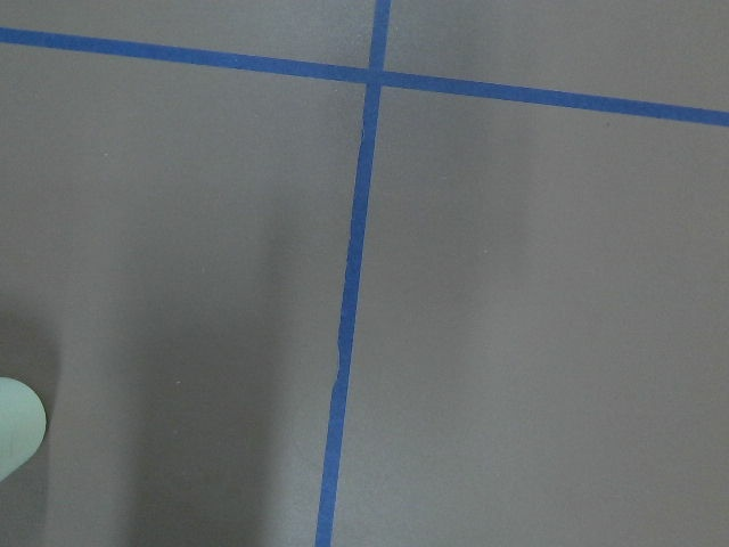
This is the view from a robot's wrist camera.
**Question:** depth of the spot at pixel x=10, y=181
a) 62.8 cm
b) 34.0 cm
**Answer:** b

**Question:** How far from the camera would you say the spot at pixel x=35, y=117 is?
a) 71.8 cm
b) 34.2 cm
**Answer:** b

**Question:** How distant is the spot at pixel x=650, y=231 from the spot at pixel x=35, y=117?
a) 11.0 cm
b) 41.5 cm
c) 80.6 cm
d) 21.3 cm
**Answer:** b

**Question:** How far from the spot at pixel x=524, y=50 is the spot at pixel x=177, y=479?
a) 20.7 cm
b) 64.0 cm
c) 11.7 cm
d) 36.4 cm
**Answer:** d

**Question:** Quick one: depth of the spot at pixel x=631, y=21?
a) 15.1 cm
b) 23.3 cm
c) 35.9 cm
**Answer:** c

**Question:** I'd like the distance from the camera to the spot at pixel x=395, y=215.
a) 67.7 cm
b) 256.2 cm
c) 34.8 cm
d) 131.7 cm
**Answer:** c

